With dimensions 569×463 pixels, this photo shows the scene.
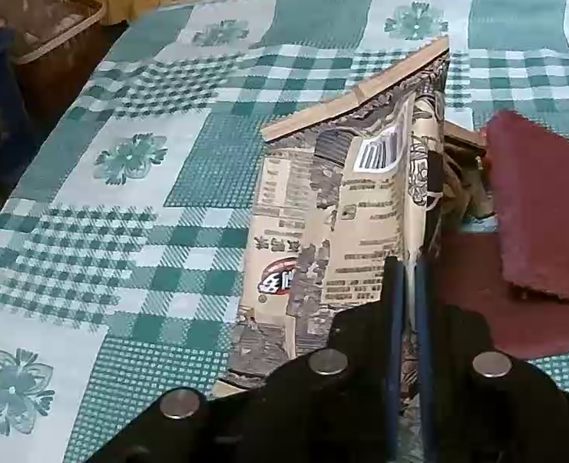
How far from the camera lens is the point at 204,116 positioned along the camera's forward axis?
0.948 ft

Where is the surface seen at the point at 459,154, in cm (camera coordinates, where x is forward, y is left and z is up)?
(19.0, -7.4, 3.2)

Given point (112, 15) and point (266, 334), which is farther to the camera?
point (112, 15)

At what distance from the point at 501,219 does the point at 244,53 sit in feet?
0.79

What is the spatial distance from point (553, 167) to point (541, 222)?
36 mm

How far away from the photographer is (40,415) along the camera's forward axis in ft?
0.58

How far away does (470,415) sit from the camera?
70mm

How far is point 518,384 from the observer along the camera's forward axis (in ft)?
0.23

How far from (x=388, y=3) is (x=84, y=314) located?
12.14 inches

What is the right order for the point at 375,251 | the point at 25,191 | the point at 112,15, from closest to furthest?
the point at 375,251 < the point at 25,191 < the point at 112,15

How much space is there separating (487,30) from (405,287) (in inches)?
11.18

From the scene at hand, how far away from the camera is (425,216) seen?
12.5 cm

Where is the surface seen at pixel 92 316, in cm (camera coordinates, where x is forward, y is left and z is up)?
(20.6, 9.0, -4.1)

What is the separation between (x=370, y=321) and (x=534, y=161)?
11.9 centimetres

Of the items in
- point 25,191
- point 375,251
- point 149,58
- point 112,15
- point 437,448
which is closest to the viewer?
point 437,448

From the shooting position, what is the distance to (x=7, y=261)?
236 millimetres

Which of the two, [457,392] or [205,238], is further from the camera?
[205,238]

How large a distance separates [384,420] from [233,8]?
15.07 inches

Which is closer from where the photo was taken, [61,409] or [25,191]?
[61,409]

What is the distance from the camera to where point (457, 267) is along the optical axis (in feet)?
0.57

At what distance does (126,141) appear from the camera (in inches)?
11.28

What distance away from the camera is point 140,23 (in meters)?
0.40

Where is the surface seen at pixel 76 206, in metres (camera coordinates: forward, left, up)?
(0.256, 0.122, 0.010)
